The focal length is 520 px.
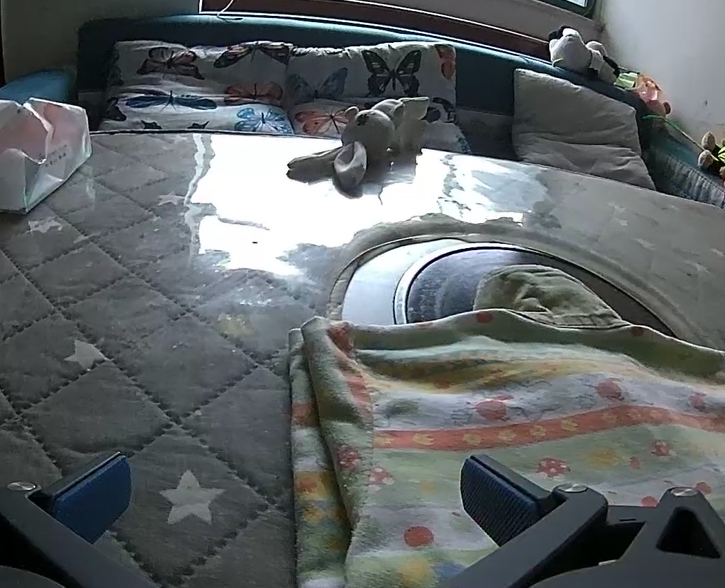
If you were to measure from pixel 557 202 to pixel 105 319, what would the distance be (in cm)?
45.1

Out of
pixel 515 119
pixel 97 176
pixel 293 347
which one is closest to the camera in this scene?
pixel 293 347

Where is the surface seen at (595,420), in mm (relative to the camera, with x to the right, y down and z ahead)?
(108, 55, 214)

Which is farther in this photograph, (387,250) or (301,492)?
(387,250)

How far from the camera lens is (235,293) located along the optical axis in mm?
285

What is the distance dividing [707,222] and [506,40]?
1.768 metres

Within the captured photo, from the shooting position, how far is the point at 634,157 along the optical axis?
1.771 meters

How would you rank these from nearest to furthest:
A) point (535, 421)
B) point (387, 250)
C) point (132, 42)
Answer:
point (535, 421)
point (387, 250)
point (132, 42)

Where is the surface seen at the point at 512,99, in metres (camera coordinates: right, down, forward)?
(0.588, -0.743, 1.818)

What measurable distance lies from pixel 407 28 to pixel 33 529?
2205 millimetres

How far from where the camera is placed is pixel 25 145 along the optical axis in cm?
32.8

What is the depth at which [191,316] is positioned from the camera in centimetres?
26.2

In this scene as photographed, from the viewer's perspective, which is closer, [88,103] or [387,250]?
[387,250]

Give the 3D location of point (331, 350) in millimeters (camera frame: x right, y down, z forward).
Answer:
(-14, 25, 228)

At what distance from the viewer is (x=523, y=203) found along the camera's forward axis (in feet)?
1.609

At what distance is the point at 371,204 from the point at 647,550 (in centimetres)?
37.1

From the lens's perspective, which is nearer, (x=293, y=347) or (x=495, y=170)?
(x=293, y=347)

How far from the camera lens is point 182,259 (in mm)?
306

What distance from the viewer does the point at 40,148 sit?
13.27 inches

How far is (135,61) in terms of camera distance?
1427 millimetres

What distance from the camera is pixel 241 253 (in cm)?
32.4

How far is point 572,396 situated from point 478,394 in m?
0.047

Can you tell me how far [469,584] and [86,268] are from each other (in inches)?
11.46
